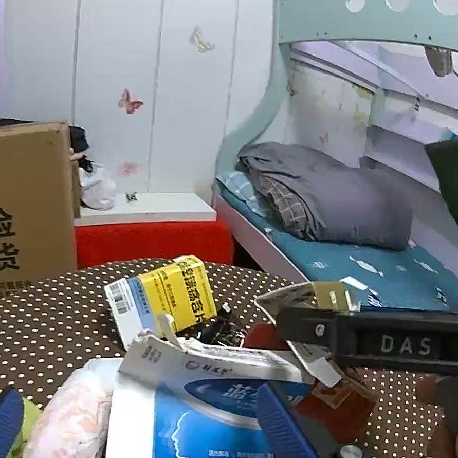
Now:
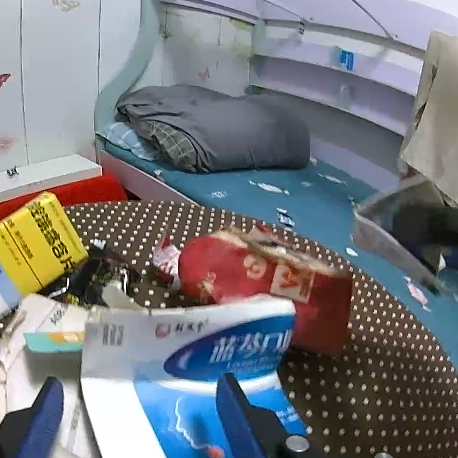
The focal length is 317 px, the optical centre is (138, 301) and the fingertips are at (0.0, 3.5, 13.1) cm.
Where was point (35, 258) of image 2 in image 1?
[177, 307]
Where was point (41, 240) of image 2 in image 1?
[185, 295]
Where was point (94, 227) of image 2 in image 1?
[219, 288]
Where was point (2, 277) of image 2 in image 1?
[148, 316]
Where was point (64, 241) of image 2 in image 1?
[202, 300]
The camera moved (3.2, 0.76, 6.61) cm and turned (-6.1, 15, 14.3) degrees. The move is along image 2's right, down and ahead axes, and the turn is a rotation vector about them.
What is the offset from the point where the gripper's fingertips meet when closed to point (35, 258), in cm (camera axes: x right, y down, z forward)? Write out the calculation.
In image 1: (177, 307)
Lens distortion: too large to triangulate
Depth by eye: about 21.8 cm
Right of the camera: about -7.4 cm
Down from the camera: about -3.1 cm
Offset = (right, down, depth) - fingertips = (-7.4, -3.1, 21.8) - (0.0, 3.5, 13.1) = (-7.4, -6.6, 8.7) cm
Between the fingers? no
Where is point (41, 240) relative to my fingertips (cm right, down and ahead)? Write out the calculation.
In image 1: (185, 295)
Lens distortion: too large to triangulate
Depth by eye: about 21.8 cm
Right of the camera: about -7.0 cm
Down from the camera: about -4.4 cm
Offset = (right, down, depth) - fingertips = (-7.0, -4.4, 21.8) - (0.0, 3.5, 13.1) = (-7.0, -7.9, 8.7) cm
Between the fingers? no
